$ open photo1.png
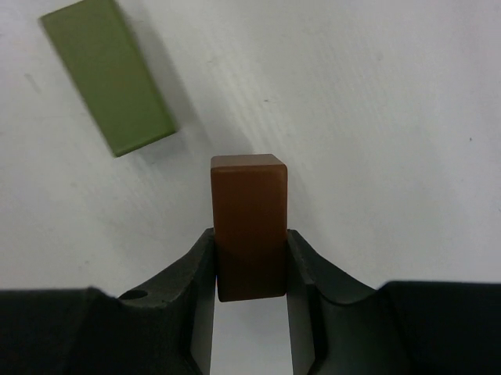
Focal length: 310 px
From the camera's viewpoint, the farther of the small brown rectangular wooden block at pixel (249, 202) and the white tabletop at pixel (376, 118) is the white tabletop.
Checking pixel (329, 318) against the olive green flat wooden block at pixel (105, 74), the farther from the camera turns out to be the olive green flat wooden block at pixel (105, 74).
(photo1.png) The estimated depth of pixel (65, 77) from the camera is 0.147 meters.
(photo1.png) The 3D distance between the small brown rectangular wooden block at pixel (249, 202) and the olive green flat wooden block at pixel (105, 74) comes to 0.079 meters.
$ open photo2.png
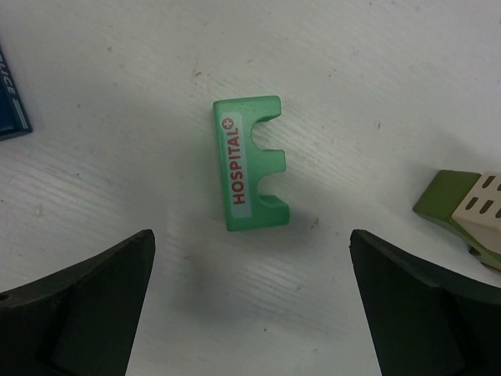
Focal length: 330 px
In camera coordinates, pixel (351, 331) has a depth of 0.188 meters.
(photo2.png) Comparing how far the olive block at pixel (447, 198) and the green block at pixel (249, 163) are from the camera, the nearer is the green block.
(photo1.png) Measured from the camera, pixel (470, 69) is 0.175 meters away.
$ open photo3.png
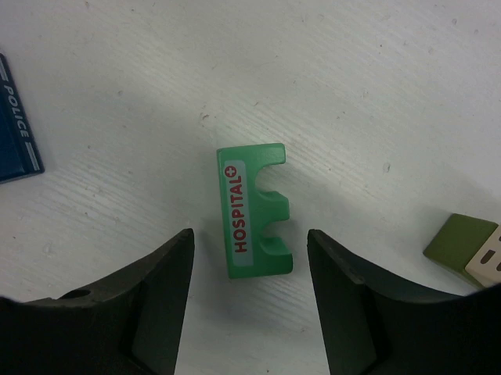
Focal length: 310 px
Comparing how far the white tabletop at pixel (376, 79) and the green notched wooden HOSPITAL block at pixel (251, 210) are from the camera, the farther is the white tabletop.
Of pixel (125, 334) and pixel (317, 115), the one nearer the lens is pixel (125, 334).
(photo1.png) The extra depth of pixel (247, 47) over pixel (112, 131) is 0.025 meters.
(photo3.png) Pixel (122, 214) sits 0.155 meters from the camera.
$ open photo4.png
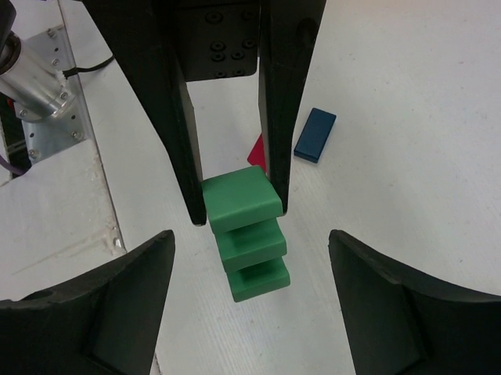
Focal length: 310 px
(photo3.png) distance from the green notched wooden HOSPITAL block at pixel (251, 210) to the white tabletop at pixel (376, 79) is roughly 0.095 meters
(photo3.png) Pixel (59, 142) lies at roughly 0.150 meters from the camera.
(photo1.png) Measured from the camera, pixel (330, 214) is 0.182 meters away.
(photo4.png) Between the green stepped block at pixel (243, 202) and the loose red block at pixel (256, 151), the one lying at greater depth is the loose red block.
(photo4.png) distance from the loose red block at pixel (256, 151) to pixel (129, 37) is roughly 0.259 meters
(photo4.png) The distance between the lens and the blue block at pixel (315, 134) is 0.349 meters.
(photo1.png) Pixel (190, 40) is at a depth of 0.152 meters.
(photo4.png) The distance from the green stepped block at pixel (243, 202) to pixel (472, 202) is 0.297 meters.
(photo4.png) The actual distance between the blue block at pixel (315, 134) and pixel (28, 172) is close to 0.370 meters.
